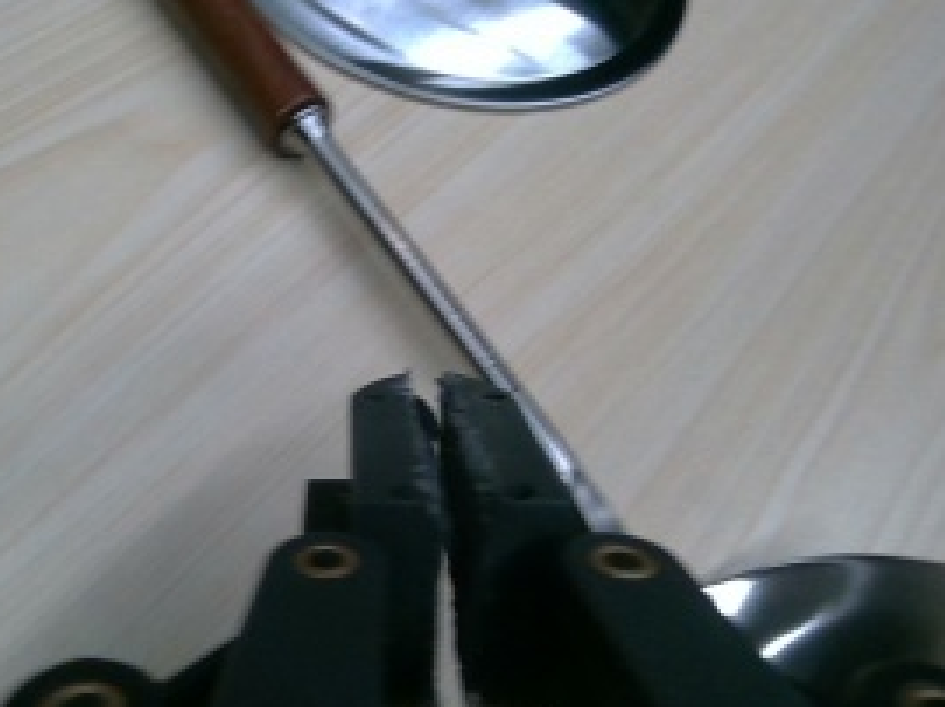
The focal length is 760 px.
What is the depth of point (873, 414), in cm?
18.0
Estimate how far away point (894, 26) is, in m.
0.245
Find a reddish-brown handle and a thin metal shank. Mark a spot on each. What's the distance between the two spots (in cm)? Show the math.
Reddish-brown handle: pixel (260, 71), depth ~ 18.1 cm
Thin metal shank: pixel (313, 127), depth ~ 17.8 cm
Gap in the image plane ~ 2.0 cm
Depth gap = 18.1 - 17.8 = 0.3 cm
Straight-line distance = sqrt(gap in the image plane**2 + depth gap**2) = sqrt(2.0**2 + 0.3**2) = 2.0 cm
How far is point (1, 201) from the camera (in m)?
0.175
